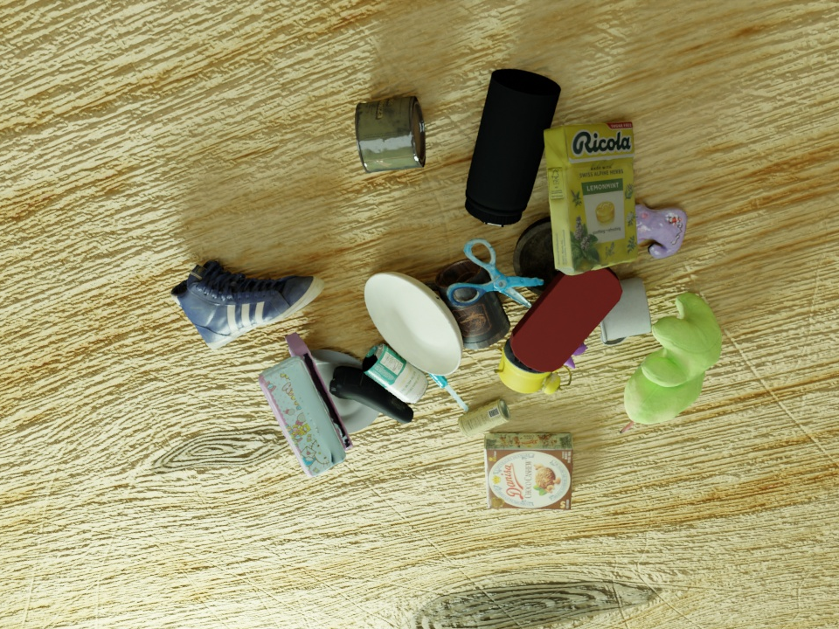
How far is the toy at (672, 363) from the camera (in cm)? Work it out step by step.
Edge pixels: (687, 292), (624, 431)
Actual span across the line of sight ≈ 21.8 cm
Span in the image = √((687 - 624)² + (431 - 292)²) = 153 px
Focal length ≈ 800 px
Distance from the camera = focal length · actual span / span in the image = 800 · 21.8 / 153 = 114.0 cm
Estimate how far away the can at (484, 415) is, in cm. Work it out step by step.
Edge pixels: (460, 428), (508, 408)
Actual span across the line of sight ≈ 8.5 cm
Span in the image = √((508 - 460)² + (428 - 408)²) = 52 px
Distance from the camera = focal length · actual span / span in the image = 800 · 8.5 / 52 = 130.8 cm
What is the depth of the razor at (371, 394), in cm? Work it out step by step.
Edge pixels: (331, 378), (413, 410)
Actual span across the line of sight ≈ 14.0 cm
Span in the image = √((413 - 331)² + (410 - 378)²) = 88 px
Distance from the camera = focal length · actual span / span in the image = 800 · 14.0 / 88 = 127.3 cm
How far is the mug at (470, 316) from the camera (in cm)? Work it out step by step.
Edge pixels: (452, 263), (493, 344)
Actual span across the line of sight ≈ 13.2 cm
Span in the image = √((493 - 452)² + (344 - 263)²) = 91 px
Distance from the camera = focal length · actual span / span in the image = 800 · 13.2 / 91 = 116.0 cm
